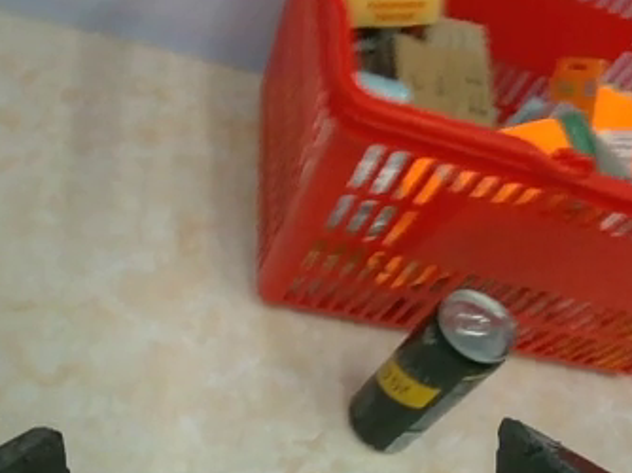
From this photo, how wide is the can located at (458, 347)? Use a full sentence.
From the image, the width of the can located at (458, 347) is estimated at 5.3 centimeters.
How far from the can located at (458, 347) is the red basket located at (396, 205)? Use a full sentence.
The estimated distance from the can located at (458, 347) to the red basket located at (396, 205) is 9.9 centimeters.
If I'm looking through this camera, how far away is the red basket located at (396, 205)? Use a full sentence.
As far as I can tell, the red basket located at (396, 205) is 47.2 centimeters from the camera.
